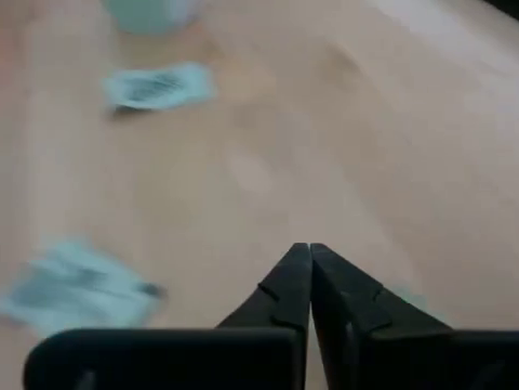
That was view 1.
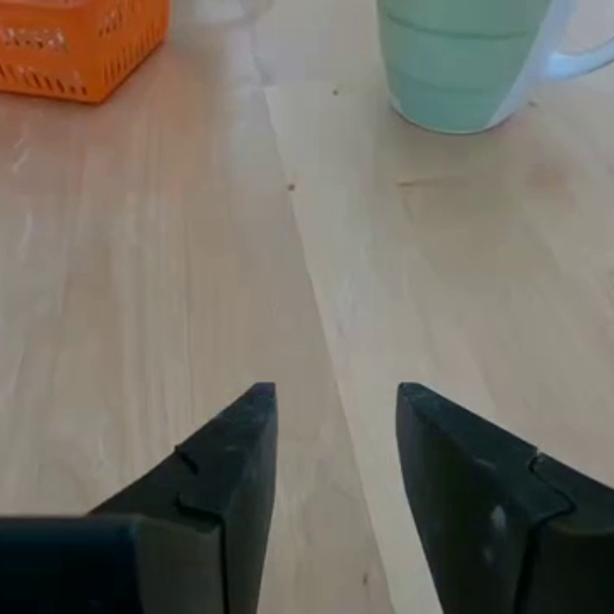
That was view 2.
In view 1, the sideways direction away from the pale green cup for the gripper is right.
